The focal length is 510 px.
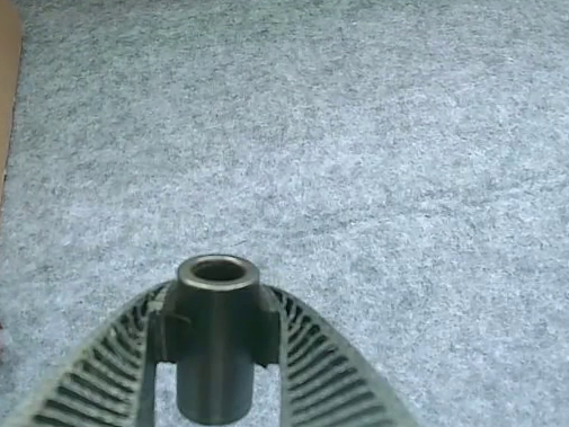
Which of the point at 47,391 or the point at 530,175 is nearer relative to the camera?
the point at 47,391

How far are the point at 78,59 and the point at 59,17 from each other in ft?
0.151

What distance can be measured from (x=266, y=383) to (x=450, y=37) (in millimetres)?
214

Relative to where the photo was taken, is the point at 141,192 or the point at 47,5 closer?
the point at 141,192

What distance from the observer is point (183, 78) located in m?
0.279

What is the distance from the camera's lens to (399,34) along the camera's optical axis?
29.4 centimetres

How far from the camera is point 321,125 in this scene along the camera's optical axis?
25.8 centimetres

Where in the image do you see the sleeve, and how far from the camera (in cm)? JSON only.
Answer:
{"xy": [214, 372], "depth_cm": 11.3}

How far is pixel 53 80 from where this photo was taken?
0.282 m

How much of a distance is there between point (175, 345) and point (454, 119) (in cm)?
19.6

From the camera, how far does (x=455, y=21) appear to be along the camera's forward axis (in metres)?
0.298

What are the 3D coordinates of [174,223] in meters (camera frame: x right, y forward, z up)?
(-0.050, 0.229, -0.005)

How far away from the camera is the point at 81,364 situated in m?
0.092

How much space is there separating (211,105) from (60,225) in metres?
0.097

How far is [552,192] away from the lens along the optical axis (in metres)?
0.233

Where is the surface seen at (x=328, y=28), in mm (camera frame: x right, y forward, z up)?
(26, 299, 108)

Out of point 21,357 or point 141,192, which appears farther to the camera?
point 141,192

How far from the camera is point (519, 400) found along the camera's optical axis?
187 millimetres
